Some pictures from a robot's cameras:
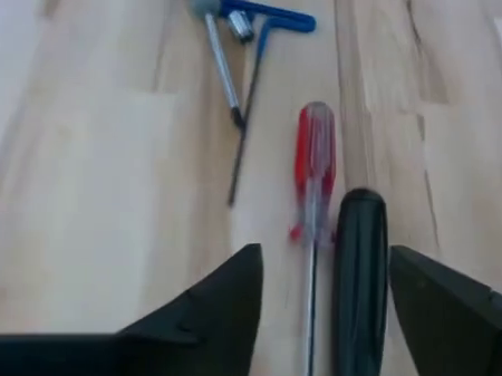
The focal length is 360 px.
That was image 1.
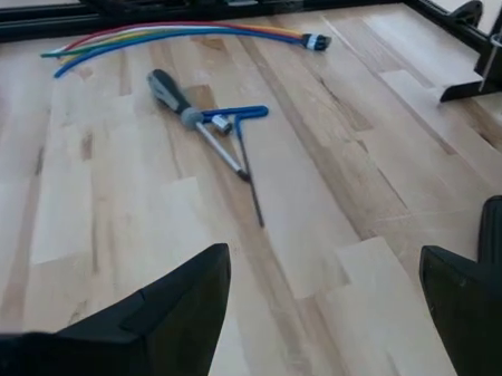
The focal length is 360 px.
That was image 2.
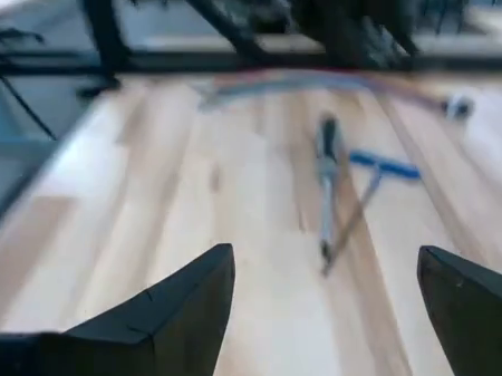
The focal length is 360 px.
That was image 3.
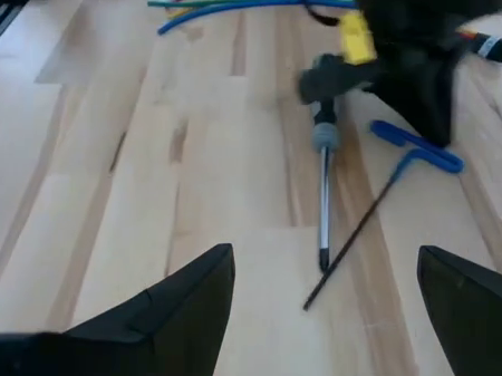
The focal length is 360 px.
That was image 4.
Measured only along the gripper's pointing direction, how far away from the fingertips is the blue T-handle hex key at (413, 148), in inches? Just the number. 7.4
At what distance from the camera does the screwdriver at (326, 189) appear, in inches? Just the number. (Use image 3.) 14.2
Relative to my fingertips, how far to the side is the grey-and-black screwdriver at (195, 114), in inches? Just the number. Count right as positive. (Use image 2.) -4.6
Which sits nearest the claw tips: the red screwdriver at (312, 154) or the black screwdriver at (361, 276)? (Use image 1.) black screwdriver
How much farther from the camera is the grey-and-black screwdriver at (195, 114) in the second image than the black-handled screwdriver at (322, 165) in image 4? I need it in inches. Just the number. 4.5
